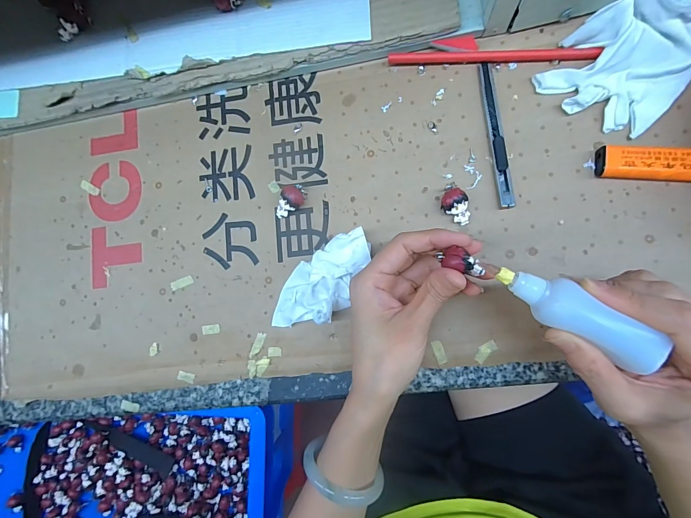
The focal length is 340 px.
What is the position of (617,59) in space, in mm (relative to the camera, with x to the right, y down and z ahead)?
(208, -153, 259)

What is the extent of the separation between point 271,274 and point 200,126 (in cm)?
15.8

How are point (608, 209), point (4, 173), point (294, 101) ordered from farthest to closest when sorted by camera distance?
point (4, 173) → point (294, 101) → point (608, 209)

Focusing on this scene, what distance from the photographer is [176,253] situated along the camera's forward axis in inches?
12.11

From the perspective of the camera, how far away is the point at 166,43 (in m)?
0.308

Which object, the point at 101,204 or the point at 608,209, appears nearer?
the point at 608,209

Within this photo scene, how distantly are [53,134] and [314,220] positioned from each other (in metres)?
0.276

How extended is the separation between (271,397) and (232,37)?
31.7 cm

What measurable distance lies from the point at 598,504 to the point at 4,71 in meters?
0.722

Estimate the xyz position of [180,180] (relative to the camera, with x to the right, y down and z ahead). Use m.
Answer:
(-0.153, -0.072, 0.313)

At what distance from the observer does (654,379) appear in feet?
0.617

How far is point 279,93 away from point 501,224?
0.745ft

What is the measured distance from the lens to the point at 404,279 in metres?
0.252

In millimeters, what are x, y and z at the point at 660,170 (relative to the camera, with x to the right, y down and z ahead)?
(232, -65, 249)

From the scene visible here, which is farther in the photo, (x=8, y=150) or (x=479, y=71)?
(x=8, y=150)

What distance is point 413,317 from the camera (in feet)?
0.709

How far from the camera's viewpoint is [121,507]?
548 mm

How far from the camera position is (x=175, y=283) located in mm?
303

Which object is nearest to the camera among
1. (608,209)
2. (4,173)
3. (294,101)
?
(608,209)

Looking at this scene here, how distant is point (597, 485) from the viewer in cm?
33.1

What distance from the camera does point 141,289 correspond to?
30.8 centimetres

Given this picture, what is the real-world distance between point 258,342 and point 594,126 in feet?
1.069
